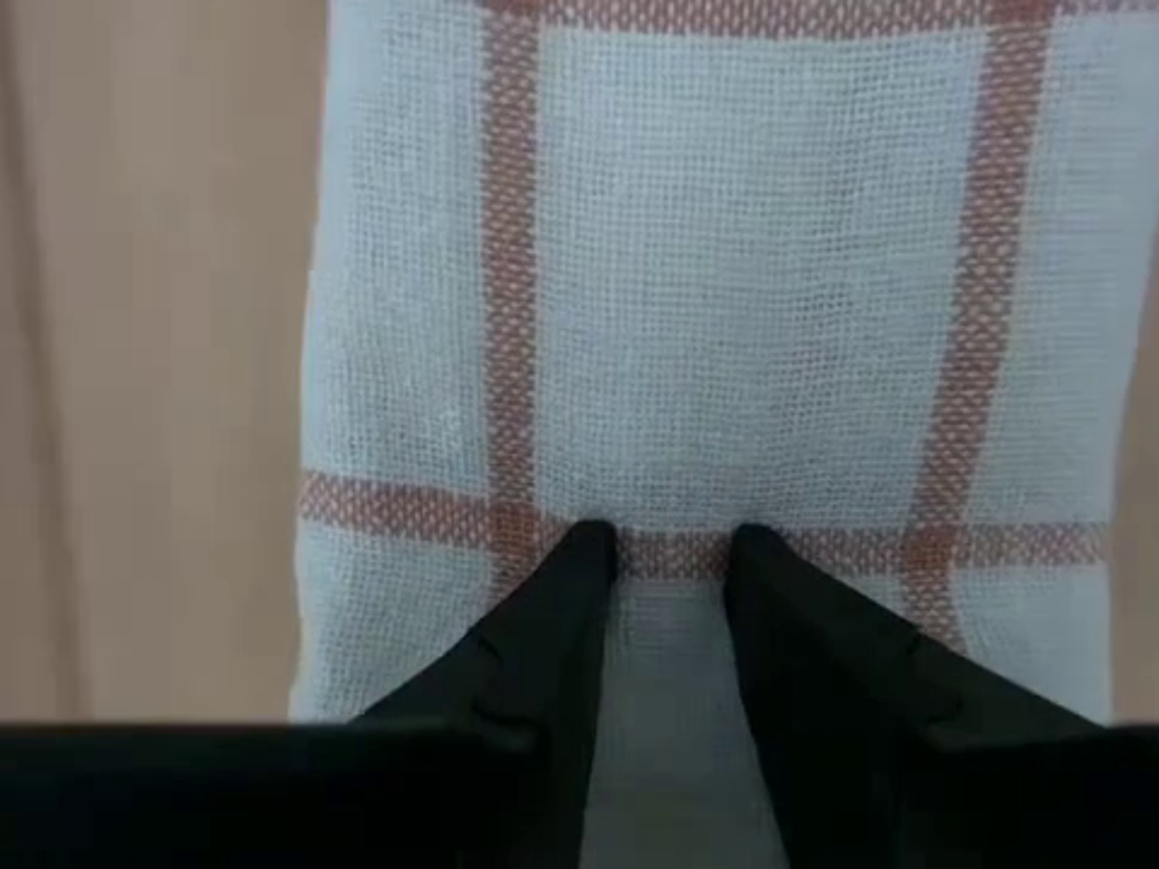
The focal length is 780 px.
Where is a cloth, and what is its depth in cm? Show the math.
Location: (737, 232)
Opposite edges: (304, 414), (1115, 440)
Apparent span = sqrt((1115 - 304)**2 + (440 - 414)**2) = 811 px
Real span ~ 10.9 cm
Distance = focal length * real span / apparent span = 780 * 10.9 / 811 = 10.5 cm
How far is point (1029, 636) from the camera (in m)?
0.107
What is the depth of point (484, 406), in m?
0.106
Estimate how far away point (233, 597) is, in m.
0.113
